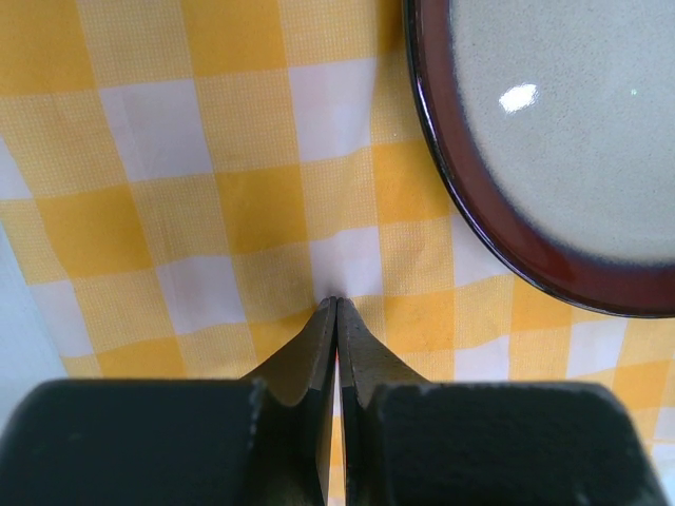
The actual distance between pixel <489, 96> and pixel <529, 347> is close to 99 millimeters.
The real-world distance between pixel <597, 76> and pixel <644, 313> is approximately 88 millimeters.
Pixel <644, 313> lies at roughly 147 millimeters from the camera.
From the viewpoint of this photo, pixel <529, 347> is 162 millimeters away.
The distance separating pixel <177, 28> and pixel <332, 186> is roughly 59 millimeters.
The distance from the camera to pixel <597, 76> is 119 millimeters.
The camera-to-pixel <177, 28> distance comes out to 105 millimeters.
